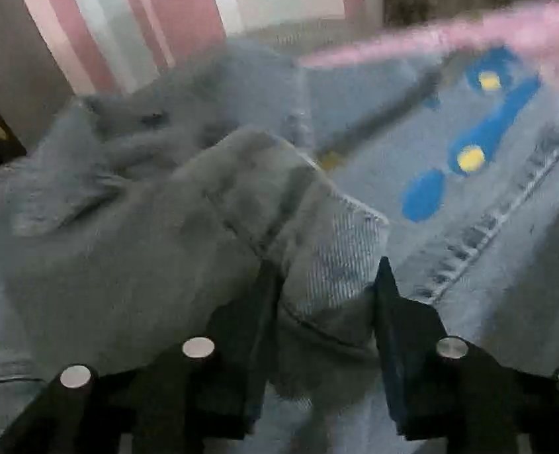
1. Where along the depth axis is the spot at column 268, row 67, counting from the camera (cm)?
23 cm
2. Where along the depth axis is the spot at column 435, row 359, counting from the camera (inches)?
3 in
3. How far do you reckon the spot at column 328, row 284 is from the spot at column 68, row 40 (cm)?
75 cm
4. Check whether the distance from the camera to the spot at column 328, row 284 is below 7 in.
yes
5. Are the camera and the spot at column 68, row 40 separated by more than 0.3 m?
yes
